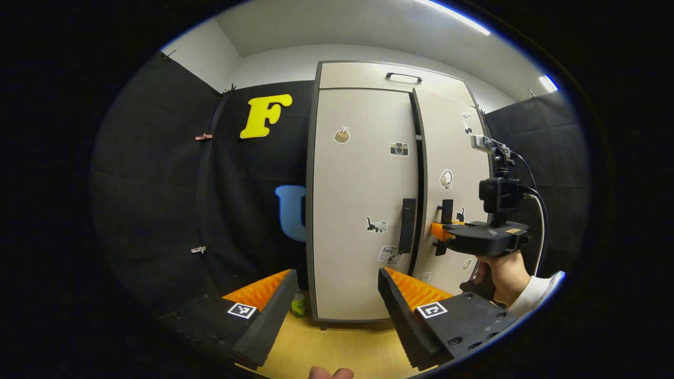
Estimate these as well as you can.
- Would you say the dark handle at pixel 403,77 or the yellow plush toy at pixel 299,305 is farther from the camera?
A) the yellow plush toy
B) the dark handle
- A) the yellow plush toy
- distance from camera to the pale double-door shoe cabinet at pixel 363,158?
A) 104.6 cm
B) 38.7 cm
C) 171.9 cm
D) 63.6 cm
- B) 38.7 cm
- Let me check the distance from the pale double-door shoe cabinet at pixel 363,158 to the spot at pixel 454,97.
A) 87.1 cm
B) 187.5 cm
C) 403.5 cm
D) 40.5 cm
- D) 40.5 cm
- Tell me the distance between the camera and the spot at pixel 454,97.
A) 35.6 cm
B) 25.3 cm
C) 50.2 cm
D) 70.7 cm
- A) 35.6 cm
